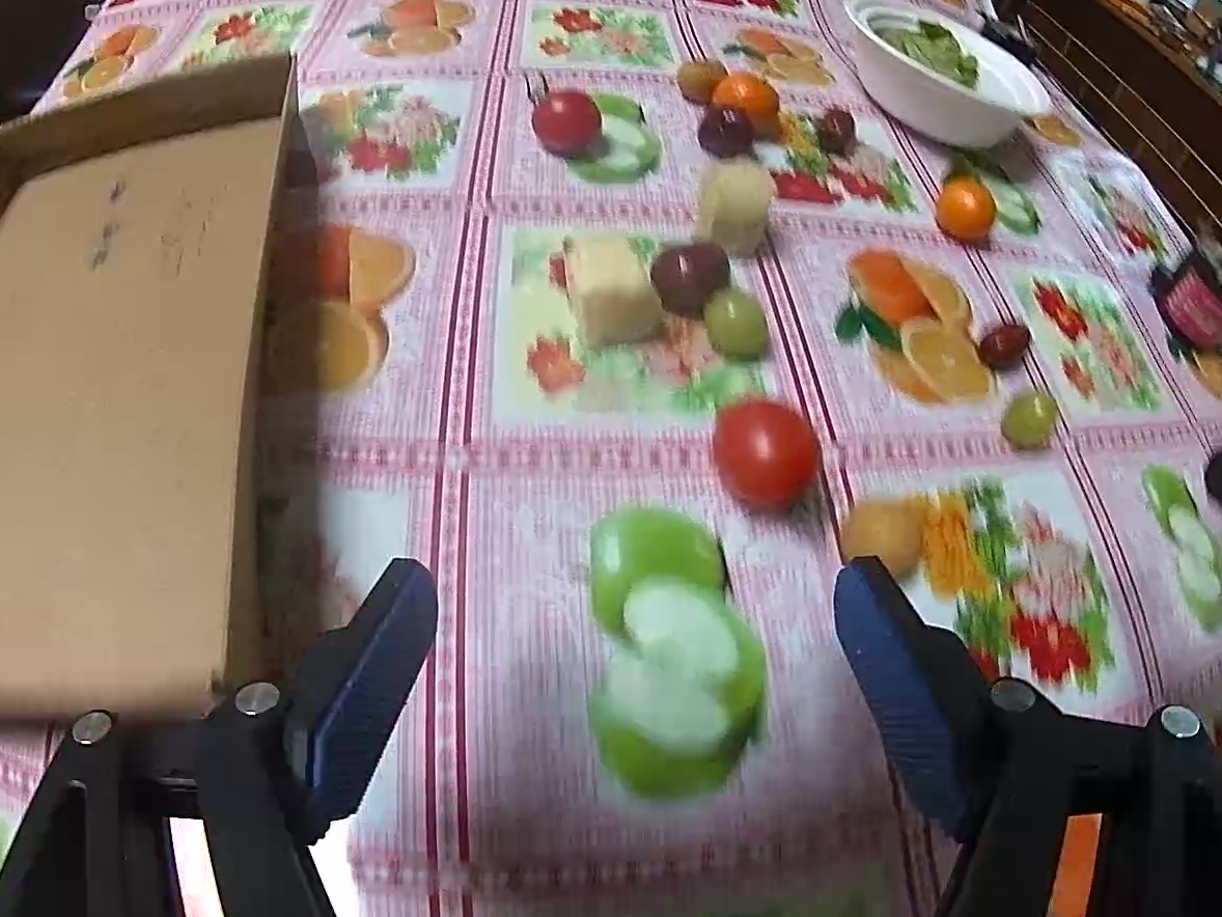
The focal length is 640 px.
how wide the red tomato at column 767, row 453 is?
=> ~3.1 centimeters.
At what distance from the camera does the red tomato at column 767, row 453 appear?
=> ~17.7 centimeters.
